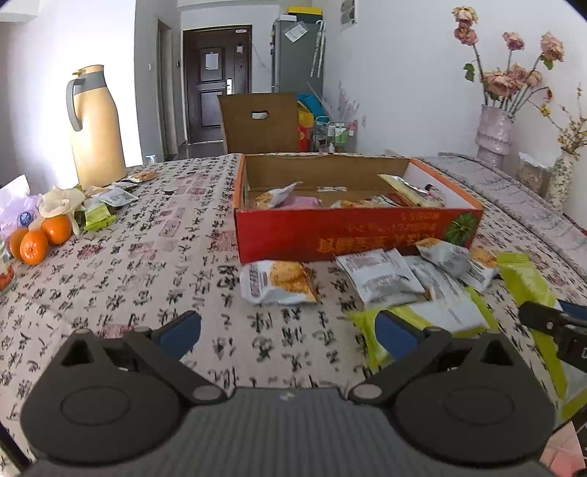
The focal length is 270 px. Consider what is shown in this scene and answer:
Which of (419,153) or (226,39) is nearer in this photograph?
(419,153)

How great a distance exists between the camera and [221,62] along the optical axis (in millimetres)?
3769

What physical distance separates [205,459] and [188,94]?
499.4 centimetres

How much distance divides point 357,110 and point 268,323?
2162 millimetres

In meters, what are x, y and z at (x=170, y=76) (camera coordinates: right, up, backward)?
(-1.707, 2.456, -3.153)

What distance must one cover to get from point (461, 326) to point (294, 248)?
0.188 metres

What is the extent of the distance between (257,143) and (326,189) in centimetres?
82.6

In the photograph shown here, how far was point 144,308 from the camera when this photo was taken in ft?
0.787

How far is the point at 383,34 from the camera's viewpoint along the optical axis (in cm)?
132.8

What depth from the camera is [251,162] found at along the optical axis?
1.511 feet

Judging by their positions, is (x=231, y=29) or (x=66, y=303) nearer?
(x=66, y=303)

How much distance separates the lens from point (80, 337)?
70 mm

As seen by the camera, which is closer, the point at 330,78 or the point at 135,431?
the point at 135,431

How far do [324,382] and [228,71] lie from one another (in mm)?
4905

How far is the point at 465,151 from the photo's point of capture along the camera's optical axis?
94.1 centimetres

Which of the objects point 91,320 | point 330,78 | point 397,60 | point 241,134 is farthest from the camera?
point 330,78

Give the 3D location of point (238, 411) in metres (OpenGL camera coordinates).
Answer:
(-0.011, -0.037, -0.052)

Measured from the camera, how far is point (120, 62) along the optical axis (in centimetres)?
183.2

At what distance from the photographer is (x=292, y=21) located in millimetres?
2273

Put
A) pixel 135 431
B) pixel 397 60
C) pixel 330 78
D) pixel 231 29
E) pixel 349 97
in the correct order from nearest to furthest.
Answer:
pixel 135 431 → pixel 397 60 → pixel 349 97 → pixel 330 78 → pixel 231 29

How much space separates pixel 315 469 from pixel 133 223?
44.2 centimetres

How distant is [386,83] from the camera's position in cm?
147.2

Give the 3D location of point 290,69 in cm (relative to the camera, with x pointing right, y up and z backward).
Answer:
(2.4, 196.6, -261.1)
